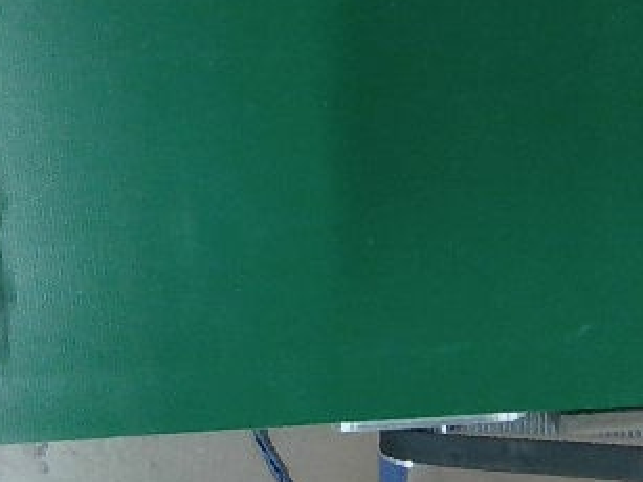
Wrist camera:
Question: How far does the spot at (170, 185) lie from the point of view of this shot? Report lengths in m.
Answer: 0.238

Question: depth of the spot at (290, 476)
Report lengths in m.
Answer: 0.333

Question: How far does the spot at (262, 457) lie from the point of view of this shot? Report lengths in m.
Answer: 0.331

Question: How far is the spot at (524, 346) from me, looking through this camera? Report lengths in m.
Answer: 0.249

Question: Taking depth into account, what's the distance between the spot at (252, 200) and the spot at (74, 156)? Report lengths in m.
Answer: 0.045

